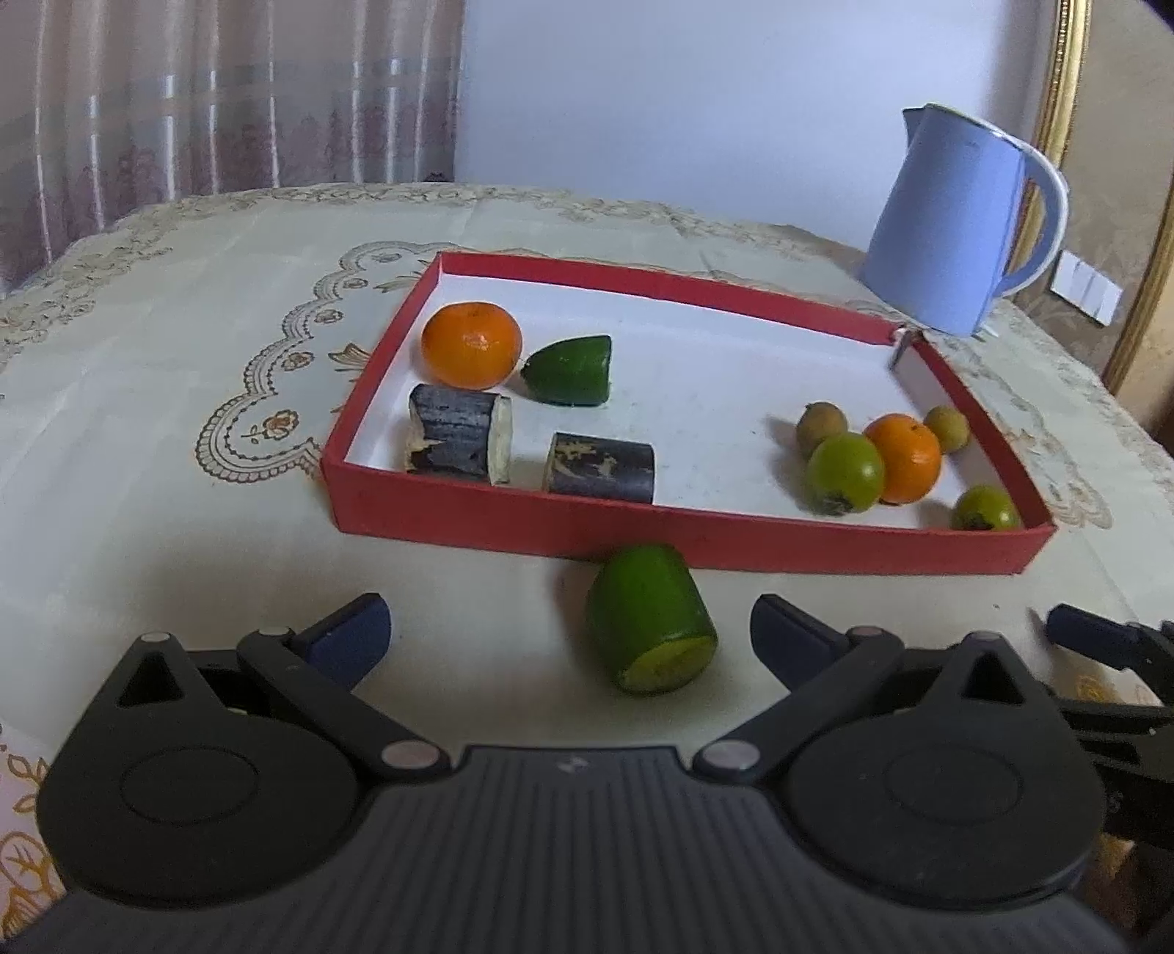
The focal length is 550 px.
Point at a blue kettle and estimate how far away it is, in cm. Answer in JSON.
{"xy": [939, 249], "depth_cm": 41.7}
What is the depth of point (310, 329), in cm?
27.6
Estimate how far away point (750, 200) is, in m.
0.994
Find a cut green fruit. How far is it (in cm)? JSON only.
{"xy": [569, 372], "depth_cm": 22.9}
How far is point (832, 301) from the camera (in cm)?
42.8
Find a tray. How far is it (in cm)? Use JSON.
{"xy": [715, 365], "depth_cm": 29.2}
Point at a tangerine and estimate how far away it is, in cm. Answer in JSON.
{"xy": [470, 343], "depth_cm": 22.8}
